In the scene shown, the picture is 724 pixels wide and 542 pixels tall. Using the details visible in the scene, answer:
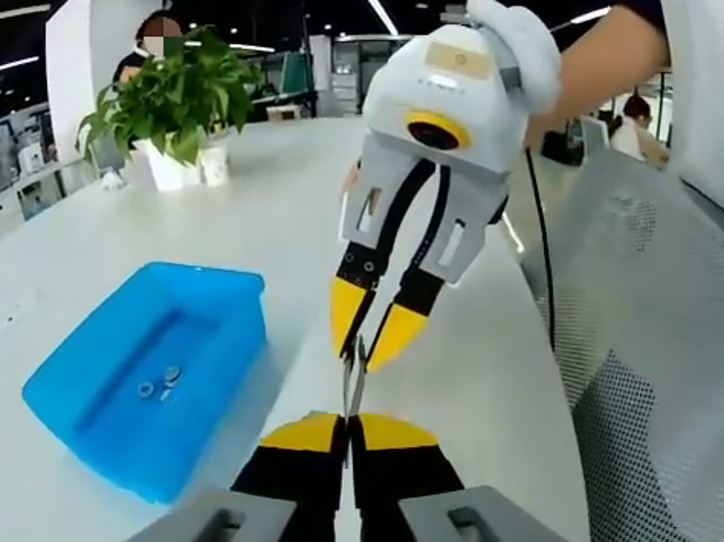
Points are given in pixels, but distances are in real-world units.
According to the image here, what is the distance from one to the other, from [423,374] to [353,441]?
124 mm

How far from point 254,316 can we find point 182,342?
7.5cm

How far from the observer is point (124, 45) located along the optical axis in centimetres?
191.3

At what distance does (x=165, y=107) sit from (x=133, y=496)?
60.0 centimetres

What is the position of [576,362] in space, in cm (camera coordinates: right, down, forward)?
(17.9, 7.5, 21.8)

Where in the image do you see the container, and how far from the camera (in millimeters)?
(95, 412), 157 millimeters

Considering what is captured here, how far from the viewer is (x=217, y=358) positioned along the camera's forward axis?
0.565 ft

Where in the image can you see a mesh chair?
(645, 298)

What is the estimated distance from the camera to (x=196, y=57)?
0.476 m

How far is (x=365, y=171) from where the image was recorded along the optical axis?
0.177m

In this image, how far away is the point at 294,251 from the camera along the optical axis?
35.9 centimetres

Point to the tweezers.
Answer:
[350, 387]

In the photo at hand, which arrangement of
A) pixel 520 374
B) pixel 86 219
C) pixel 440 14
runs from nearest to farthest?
pixel 520 374, pixel 86 219, pixel 440 14

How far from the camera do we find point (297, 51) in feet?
4.947

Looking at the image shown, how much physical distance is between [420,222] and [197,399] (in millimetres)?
349

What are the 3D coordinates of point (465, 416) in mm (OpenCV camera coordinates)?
(65, 90, 181)

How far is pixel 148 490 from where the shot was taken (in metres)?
0.103

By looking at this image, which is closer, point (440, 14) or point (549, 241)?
point (549, 241)

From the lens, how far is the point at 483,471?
14.7 centimetres

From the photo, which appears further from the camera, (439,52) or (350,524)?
(350,524)
